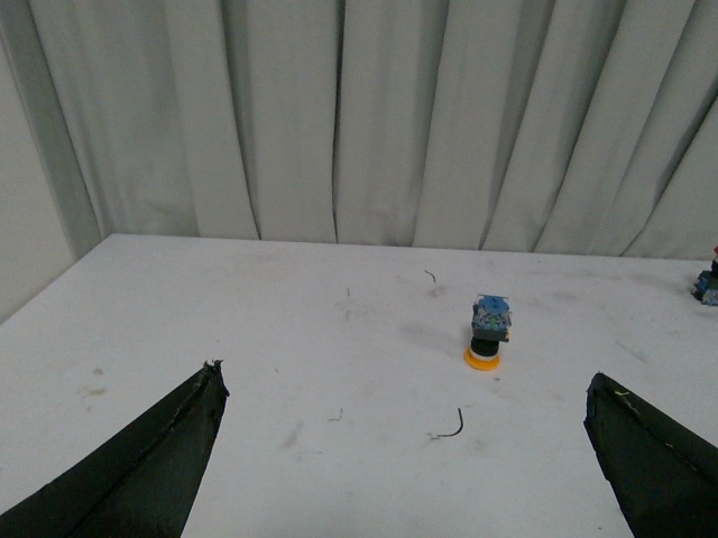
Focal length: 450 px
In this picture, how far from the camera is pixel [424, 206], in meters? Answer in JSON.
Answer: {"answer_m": 0.661}
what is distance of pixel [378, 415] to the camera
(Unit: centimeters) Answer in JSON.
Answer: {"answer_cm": 41.9}
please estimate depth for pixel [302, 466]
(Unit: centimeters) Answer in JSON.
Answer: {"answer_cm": 36.9}
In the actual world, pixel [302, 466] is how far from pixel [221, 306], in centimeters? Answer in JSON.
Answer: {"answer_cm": 25.7}
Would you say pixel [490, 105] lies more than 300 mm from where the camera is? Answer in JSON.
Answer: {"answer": true}
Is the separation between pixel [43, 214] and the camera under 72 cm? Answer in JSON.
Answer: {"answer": true}
